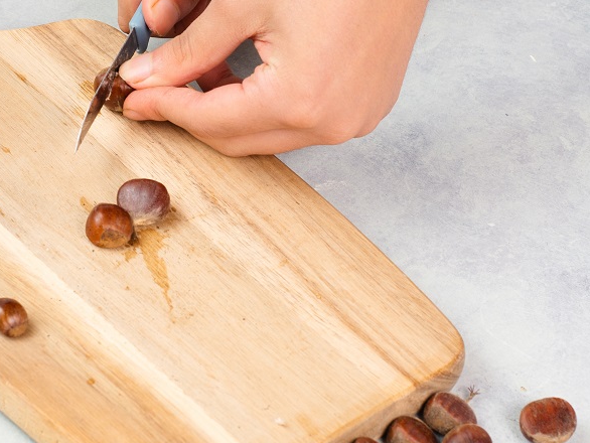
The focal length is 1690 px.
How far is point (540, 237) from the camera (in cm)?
78.9
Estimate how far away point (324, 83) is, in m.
0.724
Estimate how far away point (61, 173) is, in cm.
76.4
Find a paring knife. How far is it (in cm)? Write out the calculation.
Position in the image: (111, 72)
Edges: (75, 149), (141, 6)
Size in the image = √((141 - 75)² + (149 - 6)²) = 157 px
Real size ≈ 7.4 cm
Distance = focal length · real size / size in the image = 1690 · 7.4 / 157 = 79.7 cm
